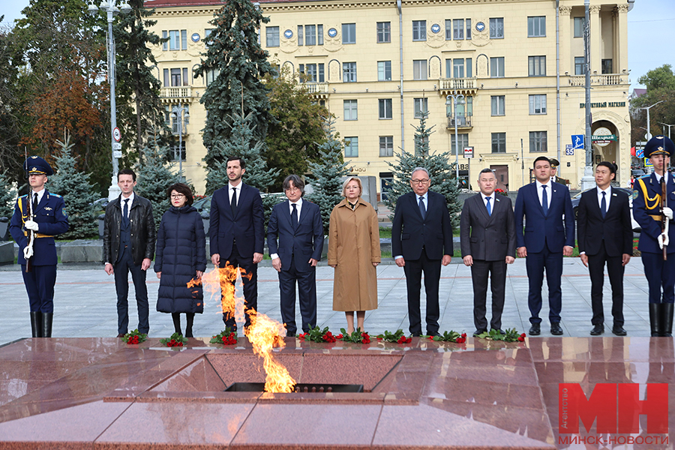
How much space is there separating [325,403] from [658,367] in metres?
2.90

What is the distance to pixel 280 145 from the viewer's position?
140ft

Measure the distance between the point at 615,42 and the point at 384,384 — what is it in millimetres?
54633

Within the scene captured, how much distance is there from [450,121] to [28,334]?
4650 cm

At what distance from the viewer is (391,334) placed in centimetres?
583

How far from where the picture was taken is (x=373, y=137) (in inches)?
2069

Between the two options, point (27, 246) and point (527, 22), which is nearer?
point (27, 246)

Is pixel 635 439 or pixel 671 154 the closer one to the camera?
pixel 635 439

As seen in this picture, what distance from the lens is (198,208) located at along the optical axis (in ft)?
70.2

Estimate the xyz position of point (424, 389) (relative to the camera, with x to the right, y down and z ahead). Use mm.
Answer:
(618, 1175, 4391)

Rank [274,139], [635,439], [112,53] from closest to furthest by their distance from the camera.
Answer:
[635,439] → [112,53] → [274,139]

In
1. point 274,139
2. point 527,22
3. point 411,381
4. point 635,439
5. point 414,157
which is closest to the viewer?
point 635,439

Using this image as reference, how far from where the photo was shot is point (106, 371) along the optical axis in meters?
5.12

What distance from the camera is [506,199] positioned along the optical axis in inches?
288

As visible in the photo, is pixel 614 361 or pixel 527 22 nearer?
pixel 614 361

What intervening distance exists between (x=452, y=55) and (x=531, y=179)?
12.4m

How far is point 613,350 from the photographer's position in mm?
5570

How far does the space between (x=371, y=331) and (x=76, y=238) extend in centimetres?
1761

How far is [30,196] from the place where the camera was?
287 inches

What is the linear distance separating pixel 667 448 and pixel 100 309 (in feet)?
28.1

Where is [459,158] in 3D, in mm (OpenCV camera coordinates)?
(10471, -5703, 52875)

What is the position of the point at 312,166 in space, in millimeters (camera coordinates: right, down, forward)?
(-718, -1660, 17578)

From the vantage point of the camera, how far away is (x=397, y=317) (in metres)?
8.68
